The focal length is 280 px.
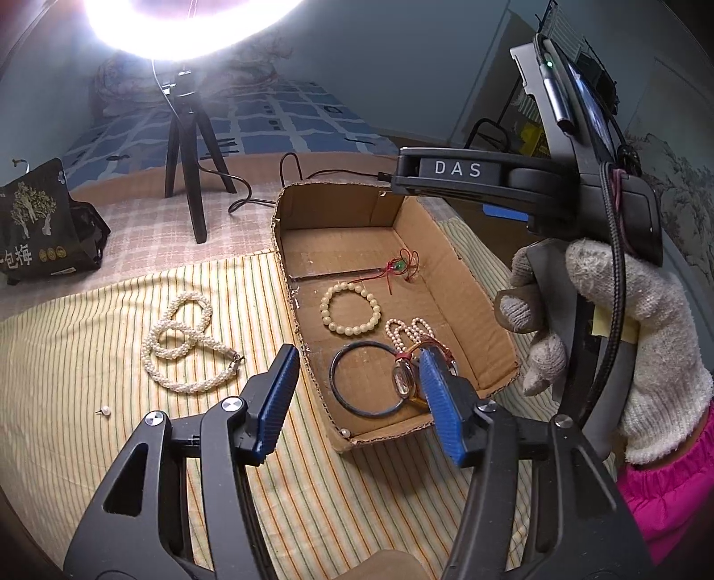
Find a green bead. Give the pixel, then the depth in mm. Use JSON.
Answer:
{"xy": [402, 265], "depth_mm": 328}

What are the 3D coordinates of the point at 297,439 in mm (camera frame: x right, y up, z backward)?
(-46, -121, -183)

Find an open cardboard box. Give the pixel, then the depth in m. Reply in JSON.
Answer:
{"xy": [450, 267], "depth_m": 0.286}

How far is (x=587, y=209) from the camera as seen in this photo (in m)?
0.076

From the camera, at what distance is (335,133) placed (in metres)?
0.645

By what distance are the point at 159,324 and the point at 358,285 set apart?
0.671 feet

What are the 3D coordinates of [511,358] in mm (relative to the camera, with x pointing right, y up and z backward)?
(136, -67, -209)

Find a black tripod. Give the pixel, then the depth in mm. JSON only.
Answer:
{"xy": [188, 147], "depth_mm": 239}

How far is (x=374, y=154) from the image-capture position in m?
0.572

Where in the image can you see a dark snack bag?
(39,222)

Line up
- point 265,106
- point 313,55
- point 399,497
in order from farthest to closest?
1. point 313,55
2. point 265,106
3. point 399,497

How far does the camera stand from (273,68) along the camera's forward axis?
2.458ft

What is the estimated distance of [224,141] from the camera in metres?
0.504

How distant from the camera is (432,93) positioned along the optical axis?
1.511 metres

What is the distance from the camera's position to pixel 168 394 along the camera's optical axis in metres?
0.174

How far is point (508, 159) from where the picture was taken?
9.0cm

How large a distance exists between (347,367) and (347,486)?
103mm

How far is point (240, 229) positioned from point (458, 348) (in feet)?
0.945

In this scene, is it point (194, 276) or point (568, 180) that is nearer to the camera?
point (568, 180)

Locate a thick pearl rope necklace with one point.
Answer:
(188, 343)

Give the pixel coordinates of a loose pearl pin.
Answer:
[104, 409]

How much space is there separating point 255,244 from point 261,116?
574 mm

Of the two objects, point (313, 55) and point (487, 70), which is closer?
point (313, 55)
